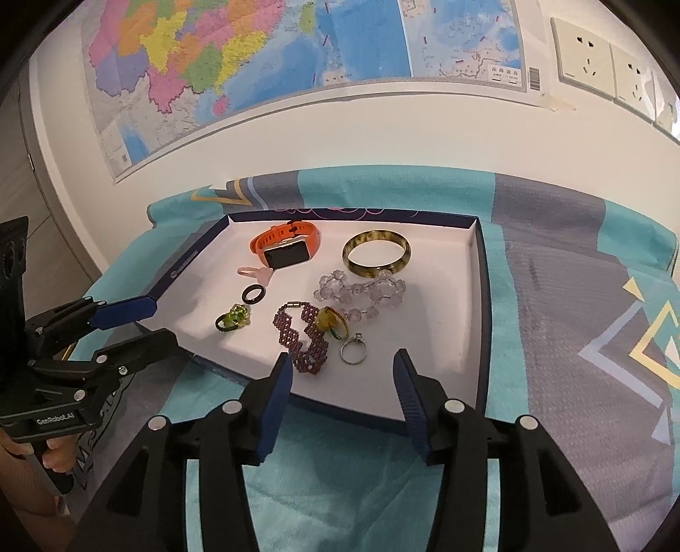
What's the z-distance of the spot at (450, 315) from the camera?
0.176 m

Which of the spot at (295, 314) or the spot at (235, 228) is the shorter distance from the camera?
the spot at (295, 314)

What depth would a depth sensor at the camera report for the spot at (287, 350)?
0.180 m

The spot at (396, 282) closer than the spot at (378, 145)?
yes

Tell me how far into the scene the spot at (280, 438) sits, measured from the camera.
0.135 m

